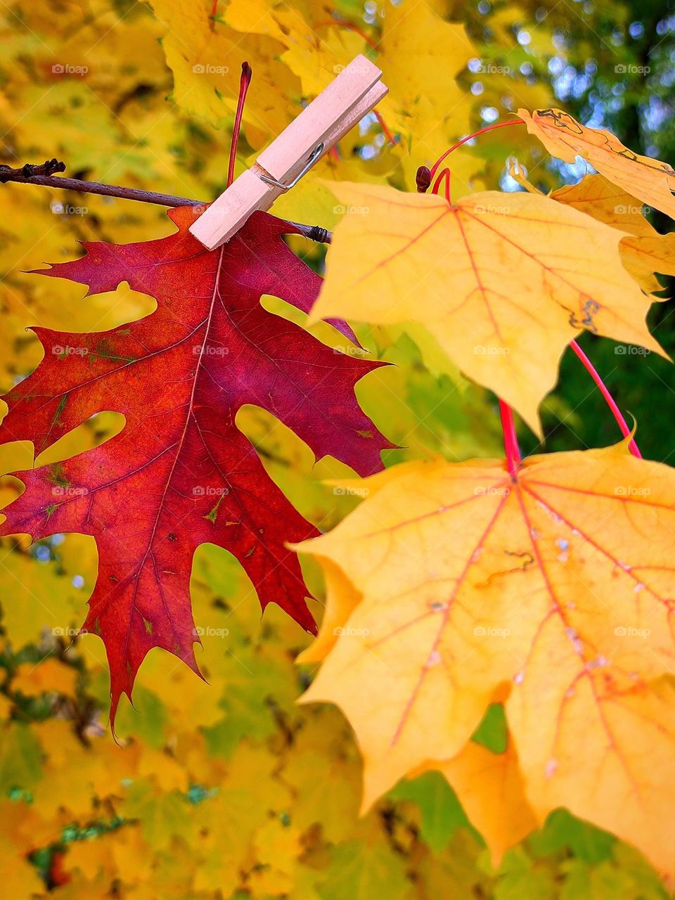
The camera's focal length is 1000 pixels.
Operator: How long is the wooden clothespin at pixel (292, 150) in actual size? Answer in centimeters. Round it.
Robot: 7
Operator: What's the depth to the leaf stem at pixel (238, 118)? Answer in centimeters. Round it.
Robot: 35
